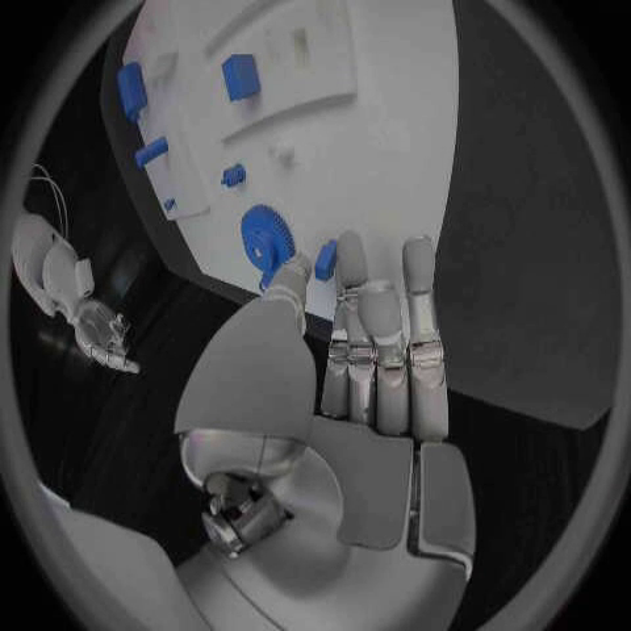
point (366, 124) z distance from camera:
0.073 m
depth at point (201, 195):
0.159 m
point (443, 288) distance from viewpoint:
0.119 m
3D distance between point (466, 287) and point (443, 288):
0.018 m
depth to point (459, 159):
0.063 m
3D distance between point (463, 296) and point (366, 124):
0.117 m
point (463, 296) depth value:
0.110 m
